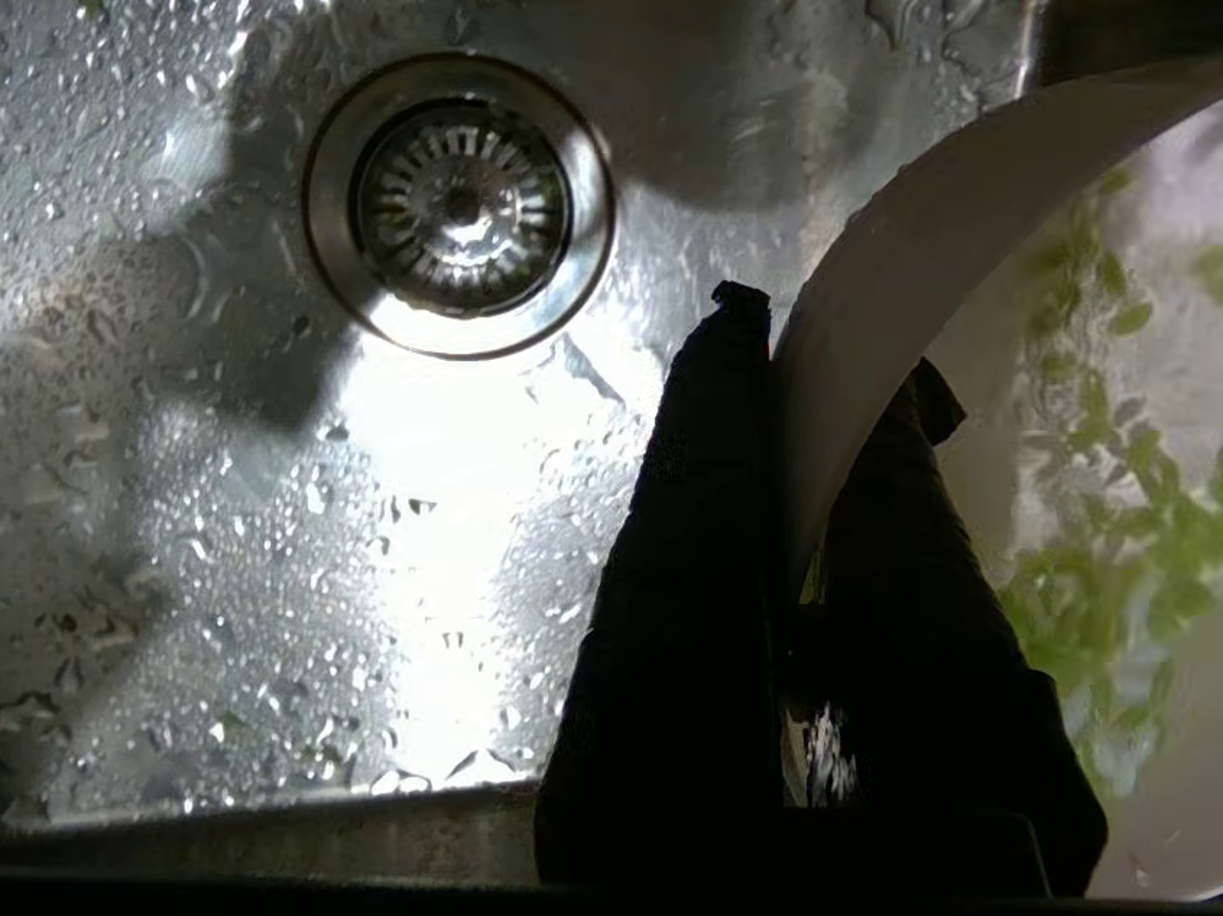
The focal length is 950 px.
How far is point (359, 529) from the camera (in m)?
0.410
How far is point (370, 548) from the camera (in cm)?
41.4
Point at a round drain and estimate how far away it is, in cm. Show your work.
Pixel: (458, 176)
Endpoints: (307, 207), (610, 207)
Size in pixels = 610 − 307 = 303 px
Actual size ≈ 12.0 cm
Distance from the camera = focal length × actual size ÷ size in pixels = 950 × 12.0 ÷ 303 = 37.6 cm
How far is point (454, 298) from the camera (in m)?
0.392
